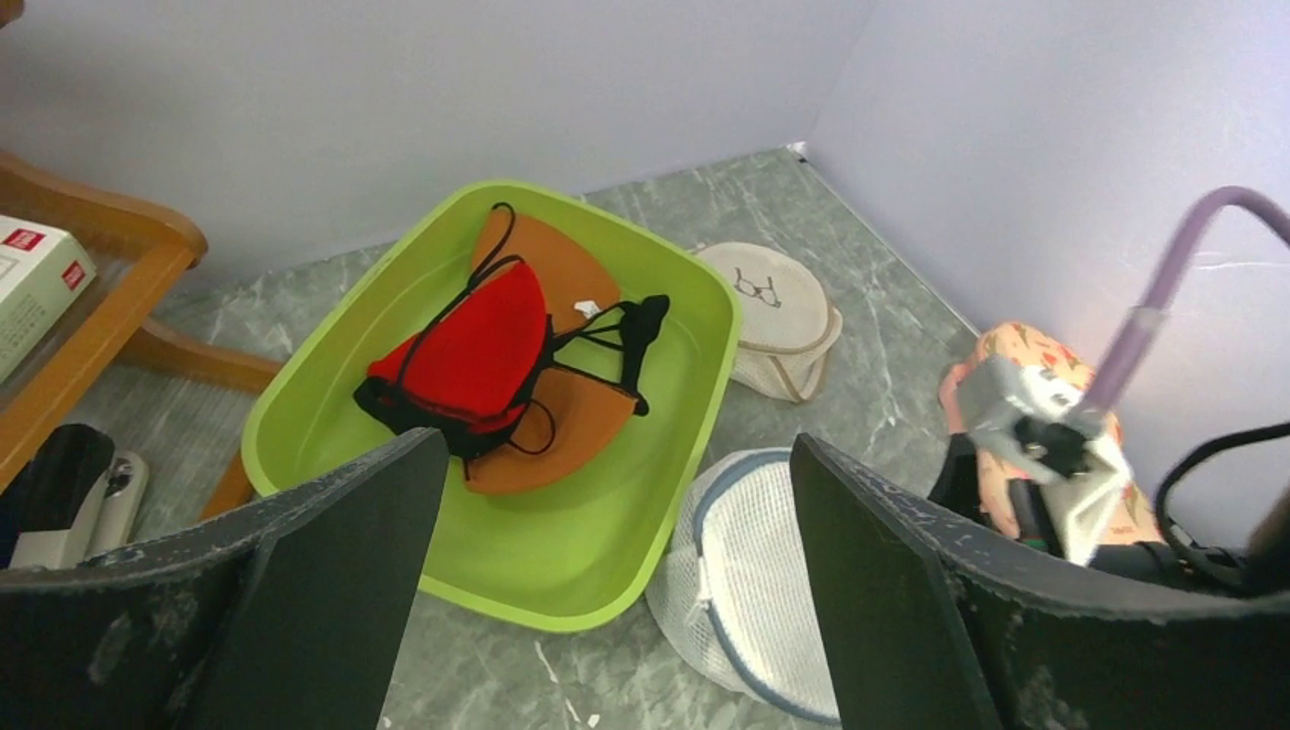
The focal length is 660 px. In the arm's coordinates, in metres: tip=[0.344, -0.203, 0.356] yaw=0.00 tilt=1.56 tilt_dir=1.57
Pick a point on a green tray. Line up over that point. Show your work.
Green tray: at (543, 555)
Where the gripper would land: (510, 726)
Gap right in the image ~ 0.009 m
Gap up in the image ~ 0.112 m
Image right, in the arm's axes = (cos(yaw), sin(yaw)) = (cos(0.00), sin(0.00)) = (1.000, 0.000)
Image up, in the arm's axes = (-sin(yaw), cos(yaw)) = (0.000, 1.000)
Move = gap right * image right + gap up * image up = 0.009 * (1.000, 0.000) + 0.112 * (0.000, 1.000) = (0.009, 0.112) m
Goal = tip + move = (0.344, -0.203) + (0.009, 0.112) = (0.353, -0.091) m
Distance to move = sqrt(0.009**2 + 0.112**2) = 0.112 m
Lined up already (within 0.02 m)? 0.112 >= 0.02, so no
